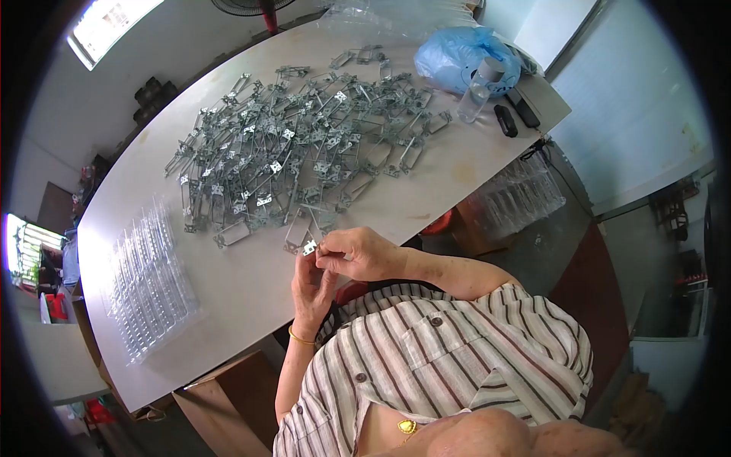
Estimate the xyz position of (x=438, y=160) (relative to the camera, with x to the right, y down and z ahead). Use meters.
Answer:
(0.168, -0.173, 0.508)

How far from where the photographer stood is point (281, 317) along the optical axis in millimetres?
429

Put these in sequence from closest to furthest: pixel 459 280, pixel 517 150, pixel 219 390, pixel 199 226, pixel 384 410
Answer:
pixel 384 410 < pixel 459 280 < pixel 199 226 < pixel 517 150 < pixel 219 390

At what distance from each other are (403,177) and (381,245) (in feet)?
0.670

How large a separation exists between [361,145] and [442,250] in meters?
1.181

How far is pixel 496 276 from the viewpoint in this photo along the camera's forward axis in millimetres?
360

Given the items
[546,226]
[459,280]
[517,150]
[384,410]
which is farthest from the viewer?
[546,226]

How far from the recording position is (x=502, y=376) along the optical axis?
168 mm

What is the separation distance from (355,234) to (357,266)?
0.153 ft

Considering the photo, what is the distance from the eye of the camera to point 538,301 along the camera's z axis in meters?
0.257

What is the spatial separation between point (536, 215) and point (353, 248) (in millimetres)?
748

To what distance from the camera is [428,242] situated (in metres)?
1.476

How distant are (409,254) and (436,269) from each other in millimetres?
50

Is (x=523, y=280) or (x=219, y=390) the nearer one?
(x=219, y=390)

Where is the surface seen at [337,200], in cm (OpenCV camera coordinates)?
(-6.2, -7.1, 47.7)

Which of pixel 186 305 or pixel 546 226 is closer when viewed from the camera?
pixel 186 305

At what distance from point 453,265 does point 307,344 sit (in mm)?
293

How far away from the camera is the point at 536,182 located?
761mm

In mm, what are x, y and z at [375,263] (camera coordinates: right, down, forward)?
(13, 42, 343)

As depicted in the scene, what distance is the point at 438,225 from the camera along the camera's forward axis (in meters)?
1.015

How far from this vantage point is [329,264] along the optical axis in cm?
35.4

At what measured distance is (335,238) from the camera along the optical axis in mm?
343

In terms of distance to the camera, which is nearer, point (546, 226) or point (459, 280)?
point (459, 280)
